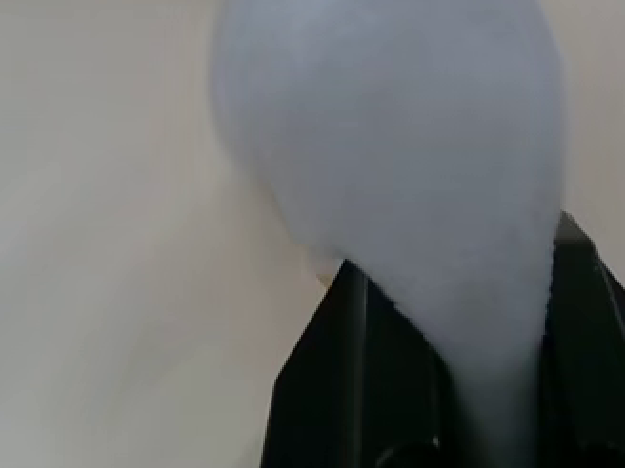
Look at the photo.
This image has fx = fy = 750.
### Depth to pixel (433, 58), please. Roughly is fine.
3 in.

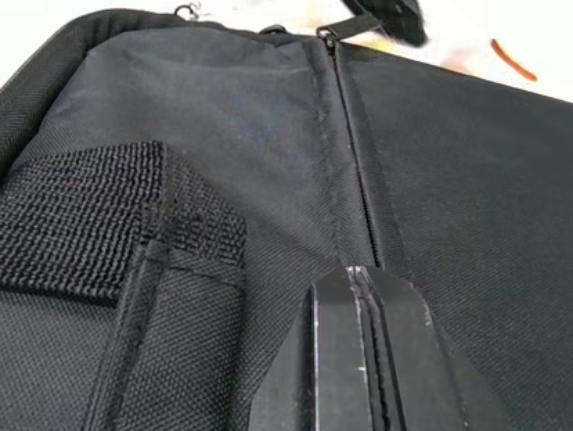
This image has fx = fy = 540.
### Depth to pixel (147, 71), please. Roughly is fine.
8 in.

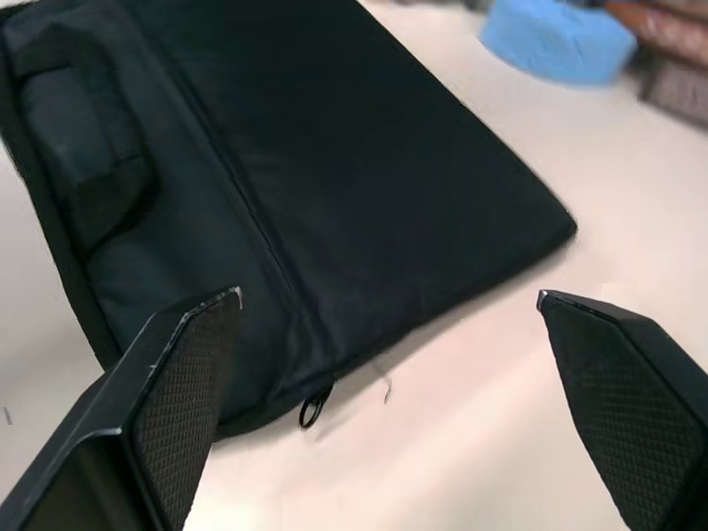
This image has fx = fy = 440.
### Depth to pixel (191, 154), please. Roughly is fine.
11 in.

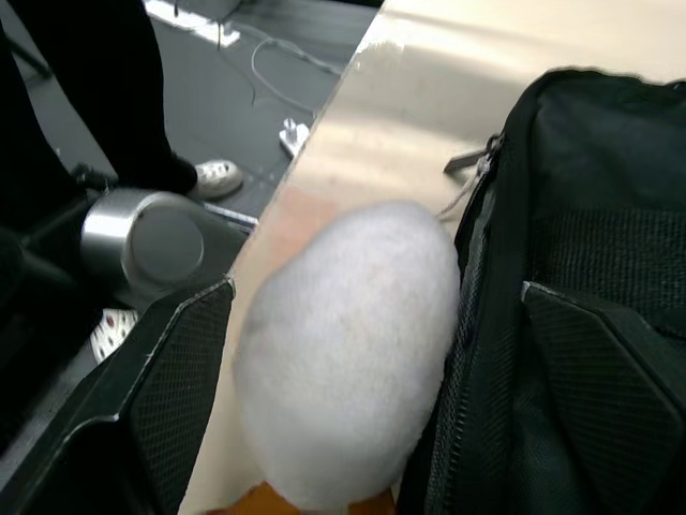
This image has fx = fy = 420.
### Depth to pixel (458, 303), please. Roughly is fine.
4 in.

